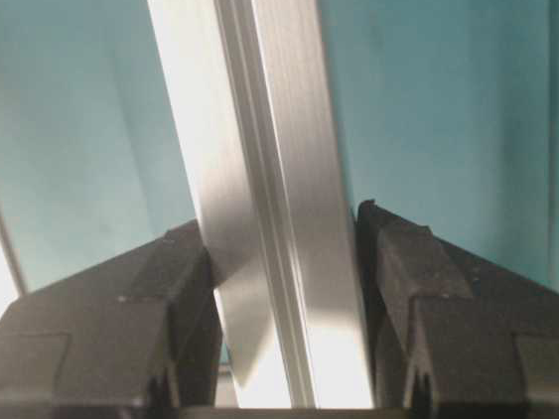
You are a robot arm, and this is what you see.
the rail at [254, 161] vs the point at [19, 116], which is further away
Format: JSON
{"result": "point at [19, 116]"}
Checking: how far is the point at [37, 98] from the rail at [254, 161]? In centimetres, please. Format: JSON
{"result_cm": 42.3}
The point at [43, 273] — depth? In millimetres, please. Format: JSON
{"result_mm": 555}
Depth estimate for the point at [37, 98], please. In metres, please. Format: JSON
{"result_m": 0.496}
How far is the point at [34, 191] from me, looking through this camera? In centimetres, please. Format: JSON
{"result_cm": 52.5}
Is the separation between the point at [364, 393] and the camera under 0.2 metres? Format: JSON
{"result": true}
